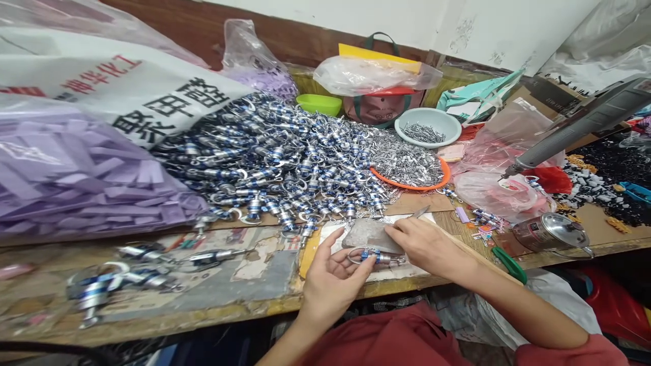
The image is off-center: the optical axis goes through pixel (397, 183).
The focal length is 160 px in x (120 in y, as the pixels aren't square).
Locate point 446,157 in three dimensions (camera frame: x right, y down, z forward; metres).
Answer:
(0.162, -0.115, 0.530)

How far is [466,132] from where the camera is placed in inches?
21.80

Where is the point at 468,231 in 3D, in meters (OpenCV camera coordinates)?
(0.167, 0.150, 0.381)

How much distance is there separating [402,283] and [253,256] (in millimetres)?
260

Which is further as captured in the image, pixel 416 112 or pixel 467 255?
pixel 416 112

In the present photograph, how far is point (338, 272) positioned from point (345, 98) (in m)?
0.675

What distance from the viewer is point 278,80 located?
0.507m

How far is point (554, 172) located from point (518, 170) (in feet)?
0.909

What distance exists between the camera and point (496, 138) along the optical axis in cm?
45.7

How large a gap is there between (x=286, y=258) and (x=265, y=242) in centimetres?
5.9

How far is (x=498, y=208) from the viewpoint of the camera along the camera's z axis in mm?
404

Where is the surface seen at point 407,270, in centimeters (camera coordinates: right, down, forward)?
(1.9, 21.3, 29.6)

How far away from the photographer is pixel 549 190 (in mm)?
505

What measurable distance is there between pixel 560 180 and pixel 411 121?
53.6cm

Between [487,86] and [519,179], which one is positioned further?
[487,86]

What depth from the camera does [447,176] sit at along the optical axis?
478 millimetres

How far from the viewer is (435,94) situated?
1.931ft

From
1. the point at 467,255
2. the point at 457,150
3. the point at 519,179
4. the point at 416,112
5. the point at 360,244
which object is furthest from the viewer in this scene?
the point at 416,112

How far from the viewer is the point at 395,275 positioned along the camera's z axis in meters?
0.284

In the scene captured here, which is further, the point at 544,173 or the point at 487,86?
the point at 487,86

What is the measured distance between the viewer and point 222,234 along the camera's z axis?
0.288 metres

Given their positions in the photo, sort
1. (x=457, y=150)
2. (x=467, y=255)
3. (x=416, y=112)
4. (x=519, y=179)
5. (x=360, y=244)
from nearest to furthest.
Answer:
(x=467, y=255) < (x=360, y=244) < (x=519, y=179) < (x=457, y=150) < (x=416, y=112)

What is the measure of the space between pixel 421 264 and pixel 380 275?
115 mm
